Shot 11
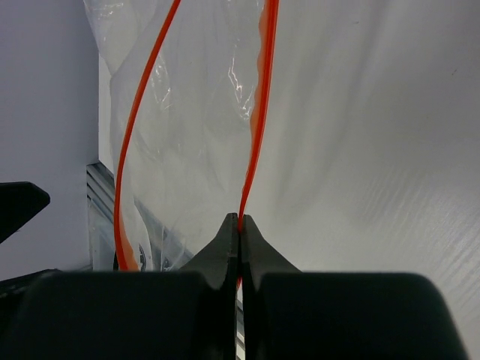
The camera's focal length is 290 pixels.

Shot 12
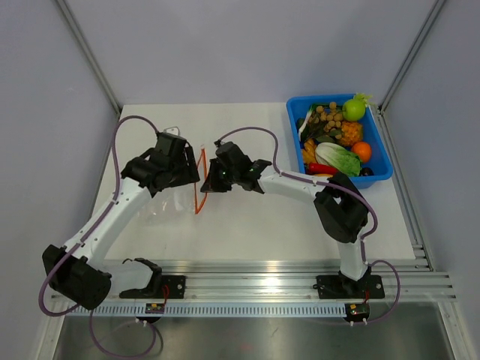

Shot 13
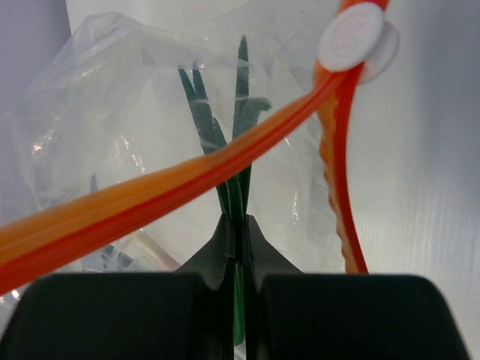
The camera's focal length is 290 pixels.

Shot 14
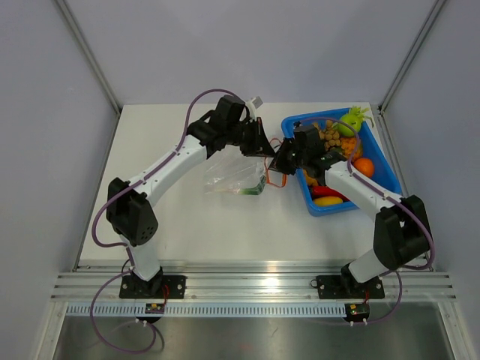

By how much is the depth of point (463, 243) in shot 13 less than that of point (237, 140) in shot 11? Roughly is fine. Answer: 73 millimeters
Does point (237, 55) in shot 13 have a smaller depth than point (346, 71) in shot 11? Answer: no
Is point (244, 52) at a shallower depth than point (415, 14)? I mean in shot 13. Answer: no
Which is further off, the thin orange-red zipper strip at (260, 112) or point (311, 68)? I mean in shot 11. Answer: the thin orange-red zipper strip at (260, 112)
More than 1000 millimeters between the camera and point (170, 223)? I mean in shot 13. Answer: no
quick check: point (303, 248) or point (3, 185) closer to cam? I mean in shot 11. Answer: point (3, 185)
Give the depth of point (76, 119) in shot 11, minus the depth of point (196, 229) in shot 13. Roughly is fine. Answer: 70 millimeters
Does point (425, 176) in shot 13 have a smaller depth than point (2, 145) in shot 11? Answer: yes
